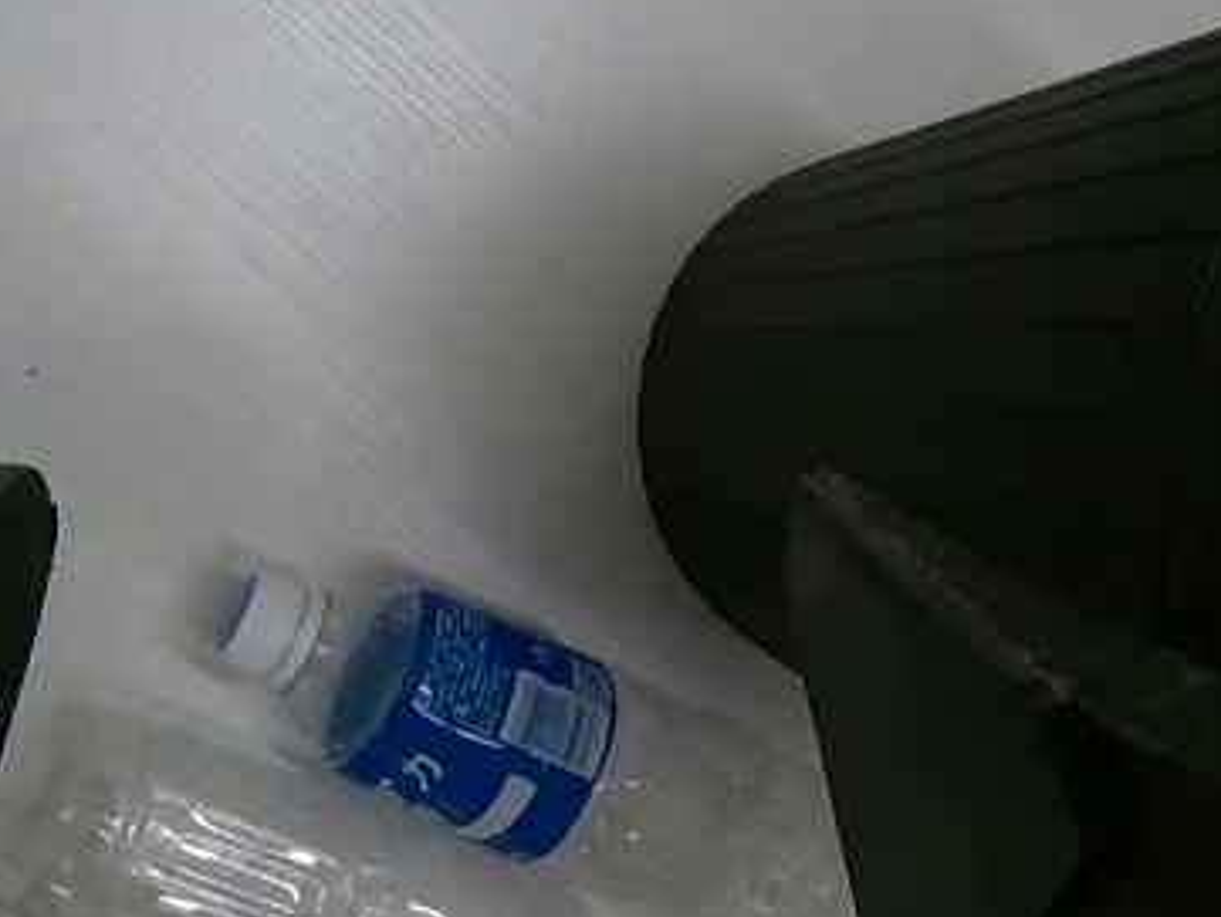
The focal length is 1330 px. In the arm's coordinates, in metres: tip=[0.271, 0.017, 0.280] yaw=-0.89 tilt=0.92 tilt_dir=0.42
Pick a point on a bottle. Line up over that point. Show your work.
Bottle: pixel (194, 861)
Going straight down, the gripper lands at: (163, 401)
Gap right in the picture ~ 0.003 m
Gap up in the picture ~ -0.125 m
Picture right, in the arm's axes = (cos(yaw), sin(yaw)) = (cos(-0.89), sin(-0.89)) = (0.629, -0.777)
Picture up, in the arm's axes = (-sin(yaw), cos(yaw)) = (0.777, 0.629)
Move = gap right * picture right + gap up * picture up = 0.003 * (0.629, -0.777) + (-0.125) * (0.777, 0.629) = (-0.095, -0.081) m
New position = tip + move = (0.271, 0.017) + (-0.095, -0.081) = (0.176, -0.064) m
Distance to move = sqrt((-0.095)**2 + (-0.081)**2) = 0.125 m
Already lined up (within 0.02 m)? 0.125 >= 0.02, so no
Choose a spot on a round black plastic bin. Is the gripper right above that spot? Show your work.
Round black plastic bin: pixel (1185, 329)
Going straight down, the gripper lands at: (163, 401)
Gap right in the picture ~ 0.131 m
Gap up in the picture ~ 0.020 m
Picture right, in the arm's axes = (cos(yaw), sin(yaw)) = (cos(-0.89), sin(-0.89)) = (0.629, -0.777)
Picture up, in the arm's axes = (-sin(yaw), cos(yaw)) = (0.777, 0.629)
Move = gap right * picture right + gap up * picture up = 0.131 * (0.629, -0.777) + 0.020 * (0.777, 0.629) = (0.098, -0.089) m
New position = tip + move = (0.271, 0.017) + (0.098, -0.089) = (0.369, -0.072) m
Distance to move = sqrt(0.098**2 + (-0.089)**2) = 0.132 m
Lined up (within 0.02 m)? 0.132 >= 0.02, so no
